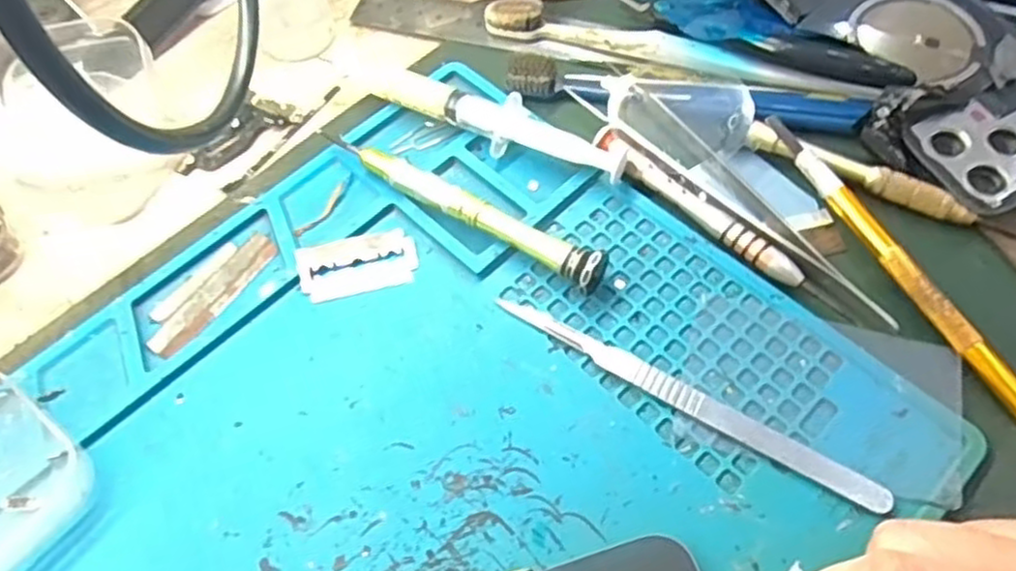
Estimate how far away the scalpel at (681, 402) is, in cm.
23.8
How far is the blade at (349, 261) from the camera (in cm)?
27.0
